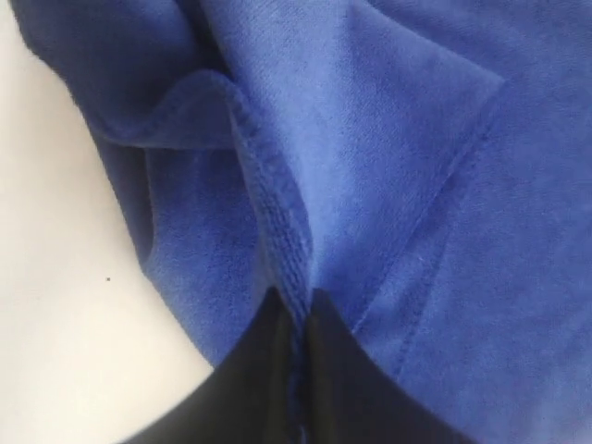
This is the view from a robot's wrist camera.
Q1. what is distance of the point at (x=174, y=250) to the camera
A1. Around 8 inches.

Q2. farther from camera: the point at (x=399, y=404) than the point at (x=64, y=346)? Return a boolean.
A2. False

Q3. What's the as-the-crow-flies distance from the point at (x=435, y=424) to the point at (x=533, y=388)?
A3. Around 7 inches.

